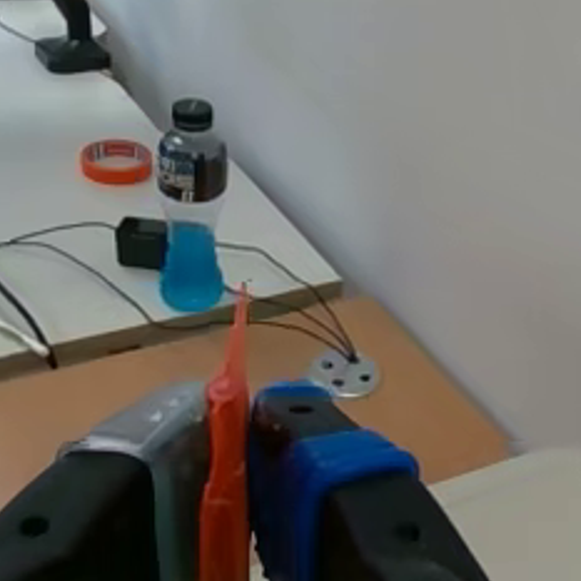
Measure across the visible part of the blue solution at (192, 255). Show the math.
Actual size ≈ 9.8 cm
Opposite edges: (192, 223), (192, 312)
Size in pixels = 312 − 223 = 89 px
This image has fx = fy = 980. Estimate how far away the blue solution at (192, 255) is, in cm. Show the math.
Depth = focal length × actual size / size in pixels = 980 × 9.8 / 89 = 107.9 cm
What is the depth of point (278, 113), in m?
1.221
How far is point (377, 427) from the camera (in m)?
0.962
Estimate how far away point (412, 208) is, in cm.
100.9
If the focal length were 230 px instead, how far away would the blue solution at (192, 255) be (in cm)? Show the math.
Depth = focal length × actual size / size in pixels = 230 × 9.8 / 89 = 25.3 cm
